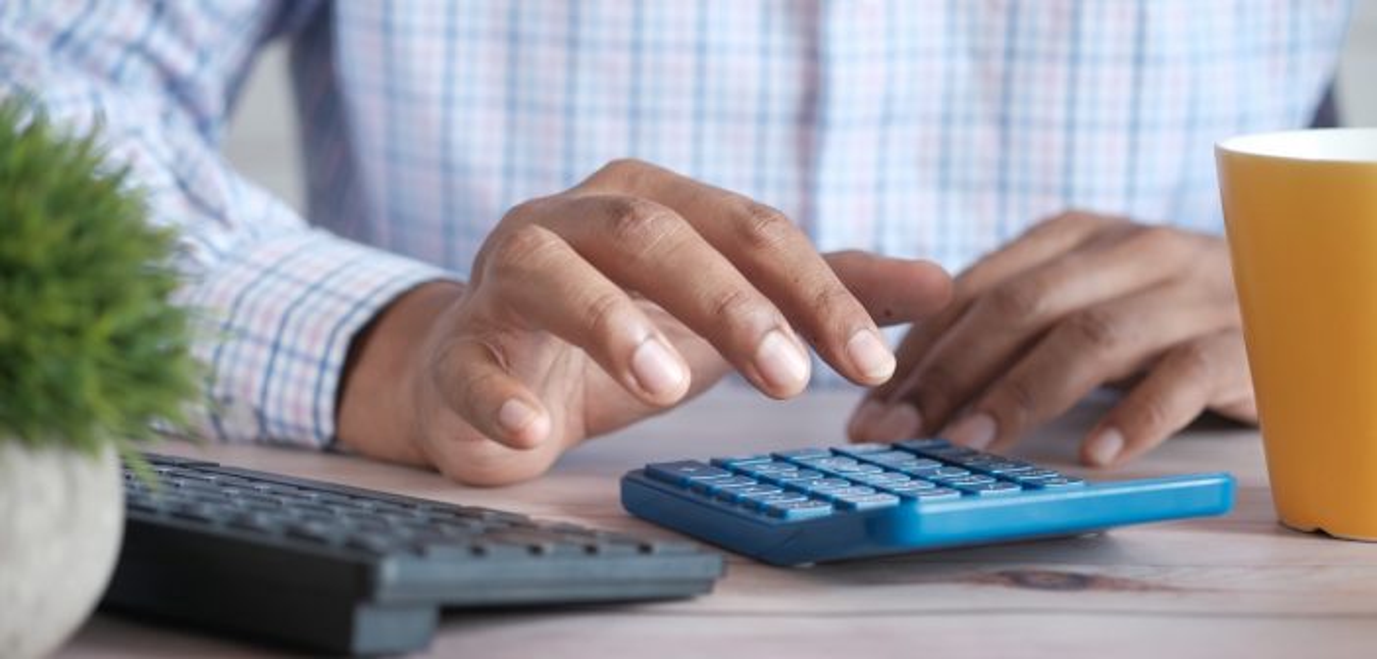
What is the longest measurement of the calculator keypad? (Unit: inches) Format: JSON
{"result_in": 4.1}
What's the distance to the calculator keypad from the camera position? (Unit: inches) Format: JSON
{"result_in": 28.4}
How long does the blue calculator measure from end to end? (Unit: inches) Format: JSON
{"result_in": 5.6}
